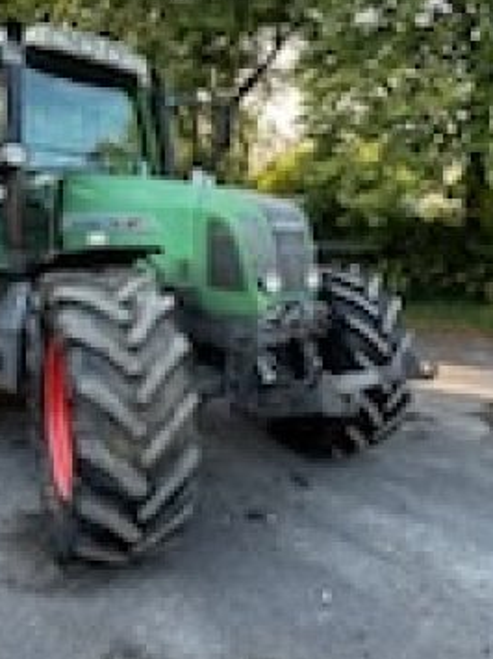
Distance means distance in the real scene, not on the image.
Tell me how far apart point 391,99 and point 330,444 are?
192 inches

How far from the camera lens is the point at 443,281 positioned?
31.8 feet

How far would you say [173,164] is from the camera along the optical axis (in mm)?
4581

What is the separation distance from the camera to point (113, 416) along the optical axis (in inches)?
106

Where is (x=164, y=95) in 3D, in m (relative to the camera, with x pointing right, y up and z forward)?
(-0.46, 1.29, 4.51)

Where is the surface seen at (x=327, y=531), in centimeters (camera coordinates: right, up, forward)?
(32, -79, 341)

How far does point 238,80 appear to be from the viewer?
11061mm

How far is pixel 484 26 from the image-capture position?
25.4 ft

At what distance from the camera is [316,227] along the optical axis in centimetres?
1002

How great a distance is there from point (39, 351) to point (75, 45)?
1685mm

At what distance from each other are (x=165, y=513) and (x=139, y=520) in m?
0.09

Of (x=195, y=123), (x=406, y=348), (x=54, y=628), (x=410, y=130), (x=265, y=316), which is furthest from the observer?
(x=195, y=123)

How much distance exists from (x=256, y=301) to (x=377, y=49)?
593 centimetres

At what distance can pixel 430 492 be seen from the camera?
3.89m

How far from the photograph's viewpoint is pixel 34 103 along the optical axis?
382 cm

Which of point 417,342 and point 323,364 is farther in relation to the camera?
point 417,342

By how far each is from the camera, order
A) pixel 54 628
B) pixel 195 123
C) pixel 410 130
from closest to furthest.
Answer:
pixel 54 628
pixel 410 130
pixel 195 123

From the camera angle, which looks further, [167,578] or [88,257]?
[88,257]

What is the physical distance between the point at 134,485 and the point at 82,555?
351mm

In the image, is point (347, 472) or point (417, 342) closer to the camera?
point (347, 472)

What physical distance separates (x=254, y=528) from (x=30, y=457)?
1255 millimetres

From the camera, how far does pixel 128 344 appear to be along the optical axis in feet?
9.07

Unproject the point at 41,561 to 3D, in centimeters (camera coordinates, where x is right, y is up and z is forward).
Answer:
(-73, -81, 302)
